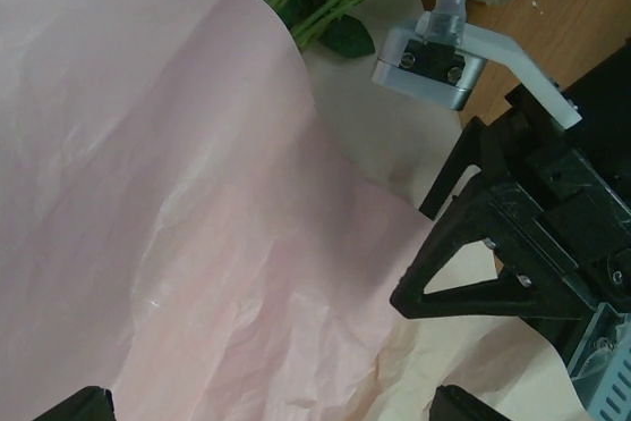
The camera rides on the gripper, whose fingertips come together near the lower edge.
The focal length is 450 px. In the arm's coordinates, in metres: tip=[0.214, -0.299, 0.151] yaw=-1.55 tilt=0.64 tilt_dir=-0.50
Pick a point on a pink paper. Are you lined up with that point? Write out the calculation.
Pink paper: pixel (141, 221)
Going straight down, the gripper lands at: (175, 348)
Offset right in the image ≈ -0.020 m
Offset up in the image ≈ 0.064 m
Image right, in the arm's axes = (cos(yaw), sin(yaw)) = (cos(-1.55), sin(-1.55)) = (0.021, -1.000)
Image up, in the arm's axes = (-sin(yaw), cos(yaw)) = (1.000, 0.021)
Move = offset right × image right + offset up × image up = -0.020 × (0.021, -1.000) + 0.064 × (1.000, 0.021) = (0.064, 0.021) m
New position = tip + move = (0.214, -0.299) + (0.064, 0.021) = (0.278, -0.278) m
Length of the move = √(0.064² + 0.021²) = 0.067 m
Lined up (within 0.02 m)? 0.067 ≥ 0.02, so no
